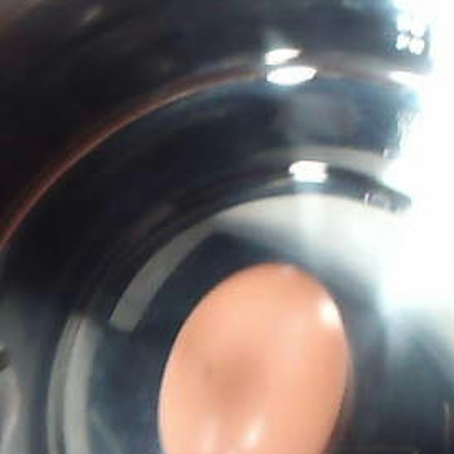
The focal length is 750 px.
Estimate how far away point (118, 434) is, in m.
0.21
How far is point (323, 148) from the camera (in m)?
0.21
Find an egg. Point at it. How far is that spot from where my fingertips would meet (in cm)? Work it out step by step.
Where the fingertips would meet: pixel (277, 368), depth ≈ 13.4 cm
Egg: pixel (252, 388), depth ≈ 17.2 cm
Ahead = object depth - fingertip depth = 17.2 - 13.4 = 3.8 cm
Right of the fingertips ≈ -0.6 cm
Down from the fingertips ≈ 1.2 cm
Total distance = √(ahead² + right² + down²) = √(3.8² + (-0.6)² + 1.2²) = 4.0 cm
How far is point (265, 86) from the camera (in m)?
0.20
